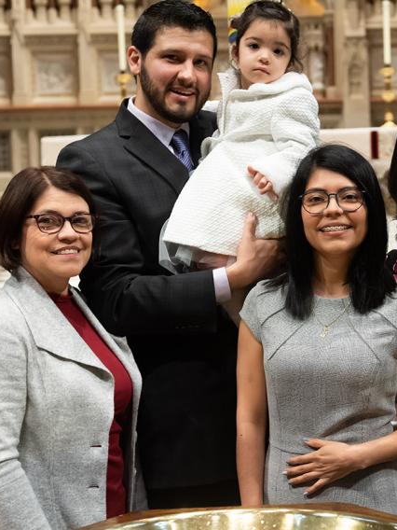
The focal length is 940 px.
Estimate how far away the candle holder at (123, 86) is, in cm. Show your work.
Edge pixels: (124, 70), (124, 98)
Actual size: about 19.9 cm
Apparent size = 98 - 70 = 28 px
Distance from the camera = focal length * actual size / apparent size = 940 * 19.9 / 28 = 668.1 cm
